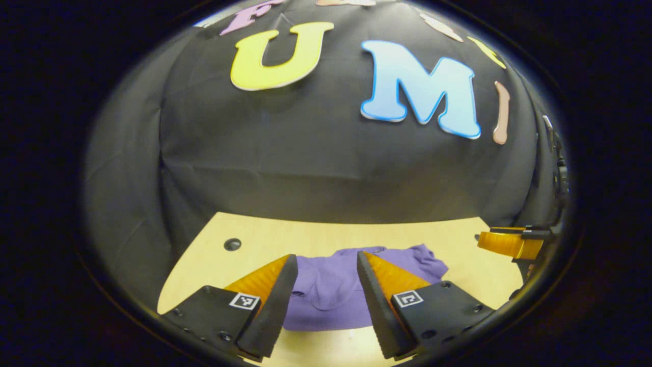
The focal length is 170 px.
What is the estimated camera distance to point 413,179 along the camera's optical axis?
1.423 ft

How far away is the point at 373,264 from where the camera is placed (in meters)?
0.13

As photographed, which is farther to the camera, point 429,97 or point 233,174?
point 233,174

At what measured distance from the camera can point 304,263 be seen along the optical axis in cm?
36.7

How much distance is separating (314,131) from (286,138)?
0.08 meters

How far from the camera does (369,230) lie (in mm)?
497

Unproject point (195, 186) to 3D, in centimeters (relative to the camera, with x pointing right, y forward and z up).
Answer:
(-57.4, 55.2, 0.7)

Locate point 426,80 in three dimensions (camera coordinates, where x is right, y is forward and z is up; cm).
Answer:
(27.9, 28.9, 33.8)

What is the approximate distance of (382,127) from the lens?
38.2 centimetres

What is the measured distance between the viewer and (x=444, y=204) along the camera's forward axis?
0.47m

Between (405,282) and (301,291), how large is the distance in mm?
276

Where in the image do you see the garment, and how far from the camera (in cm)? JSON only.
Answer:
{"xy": [331, 293], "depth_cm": 27.9}

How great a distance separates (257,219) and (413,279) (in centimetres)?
52.3

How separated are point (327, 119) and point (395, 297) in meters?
0.43

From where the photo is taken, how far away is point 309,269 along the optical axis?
343 mm

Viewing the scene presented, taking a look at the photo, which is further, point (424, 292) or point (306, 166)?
point (306, 166)

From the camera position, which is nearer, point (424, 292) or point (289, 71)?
point (424, 292)

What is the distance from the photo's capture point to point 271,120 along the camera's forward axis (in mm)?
409
